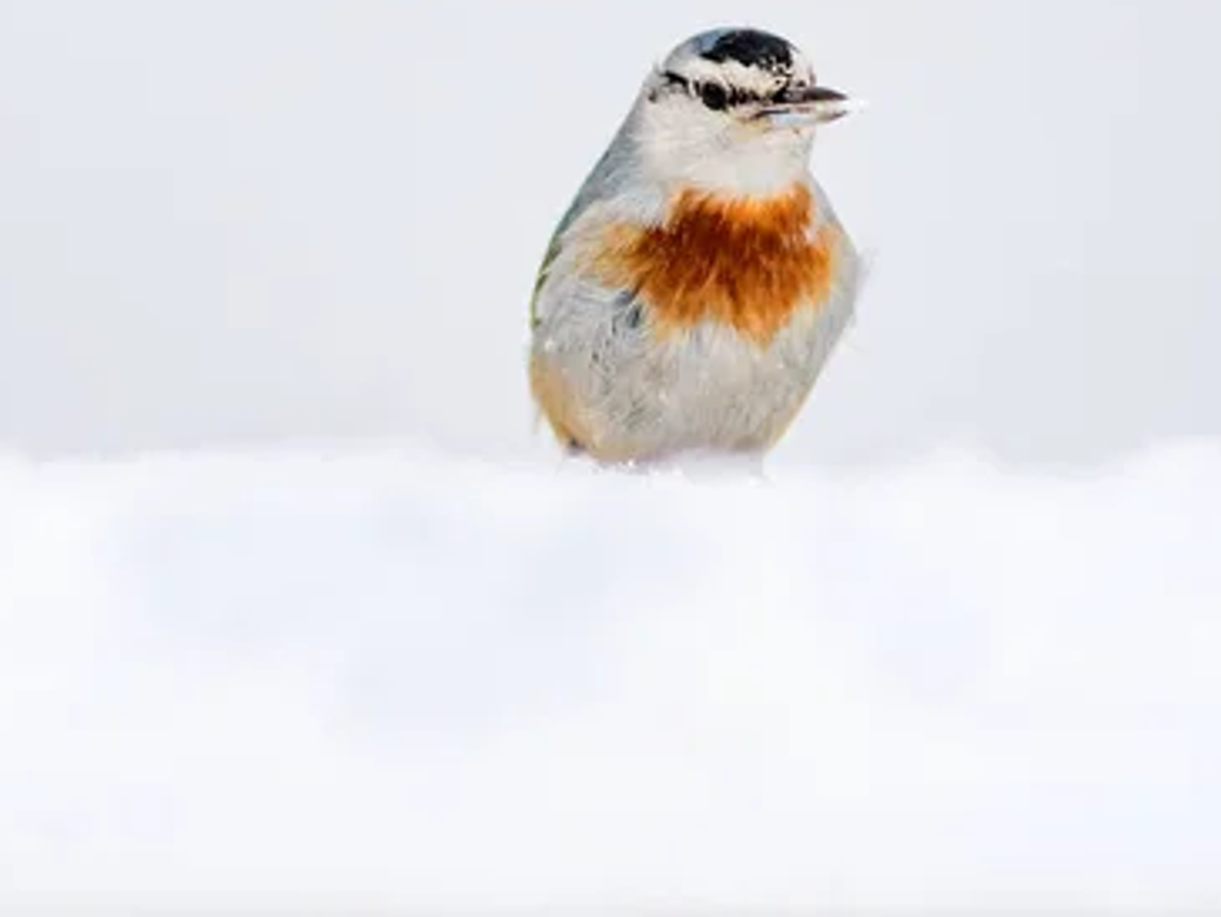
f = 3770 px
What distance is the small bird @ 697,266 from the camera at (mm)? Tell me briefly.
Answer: 662 mm from the camera.
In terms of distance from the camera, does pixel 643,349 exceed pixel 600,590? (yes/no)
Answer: Yes
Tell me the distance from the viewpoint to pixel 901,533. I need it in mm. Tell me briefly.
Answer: Somewhere near 423 mm.
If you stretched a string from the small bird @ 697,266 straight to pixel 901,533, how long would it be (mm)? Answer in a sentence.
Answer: They're about 242 mm apart.
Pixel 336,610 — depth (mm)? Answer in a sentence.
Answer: It's 416 mm away.
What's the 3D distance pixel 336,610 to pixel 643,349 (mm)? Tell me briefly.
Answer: Roughly 245 mm in a straight line.
